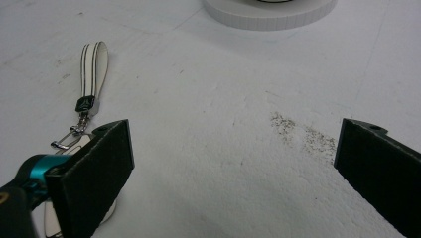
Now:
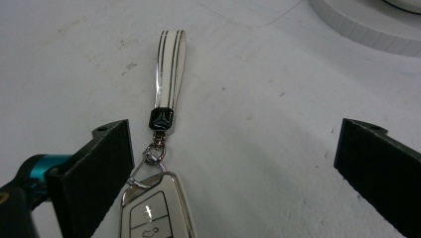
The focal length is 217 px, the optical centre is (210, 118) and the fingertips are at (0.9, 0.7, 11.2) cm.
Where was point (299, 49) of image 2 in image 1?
[196, 40]
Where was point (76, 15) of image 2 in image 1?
[20, 50]
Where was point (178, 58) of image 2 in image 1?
[97, 60]
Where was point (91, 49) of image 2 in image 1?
[32, 71]
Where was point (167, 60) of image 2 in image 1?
[88, 64]
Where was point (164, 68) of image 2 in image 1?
[86, 69]
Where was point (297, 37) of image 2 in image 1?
[195, 33]
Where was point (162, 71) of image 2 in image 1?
[85, 72]
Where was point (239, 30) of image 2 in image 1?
[152, 36]
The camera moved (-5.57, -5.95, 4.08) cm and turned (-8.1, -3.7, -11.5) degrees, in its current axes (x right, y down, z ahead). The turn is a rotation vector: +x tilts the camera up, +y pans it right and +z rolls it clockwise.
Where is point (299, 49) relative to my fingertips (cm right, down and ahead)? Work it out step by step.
In image 1: (196, 40)
Lens distortion: small
Without the rotation = (196, 40) rotated by (8.1, 3.7, 11.5) degrees = (230, 4)
Parallax in x = 230 - 299 = -69 px
Pixels from centre = 230 - 210 = 20 px
Depth = (focal length · move right - pixels from centre · move ahead) / parallax = (217 · (-5.57) - 20 · 4.08) / (-69) = (-1208.69 - 81.6) / (-69) = -1290.29 / (-69) = 18.7 cm
Right of the camera ≈ 7.7 cm
Down from the camera ≈ -6.1 cm
From the fingertips = (right, down, depth) - fingertips = (7.7, -6.1, 18.7) - (0.9, 0.7, 11.2) = (6.8, -6.8, 7.5) cm
Would closing now pinch that exact spot? no
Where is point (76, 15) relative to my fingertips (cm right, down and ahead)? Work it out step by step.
In image 1: (20, 50)
Lens distortion: small
Without the rotation = (20, 50) rotated by (8.1, 3.7, 11.5) degrees = (52, -17)
Parallax in y = -17 - 15 = -32 px
Pixels from centre = -17 - 118 = -135 px
Depth = (focal length · move down - pixels from centre · move ahead) / parallax = (217 · (-5.95) - (-135) · 4.08) / (-32) = (-1291.15 - (-550.8)) / (-32) = -740.35 / (-32) = 23.1 cm
Right of the camera ≈ -14.4 cm
Down from the camera ≈ -11.2 cm
From the fingertips = (right, down, depth) - fingertips = (-14.4, -11.2, 23.1) - (0.9, 0.7, 11.2) = (-15.3, -11.9, 11.9) cm
Would closing now pinch that exact spot? no
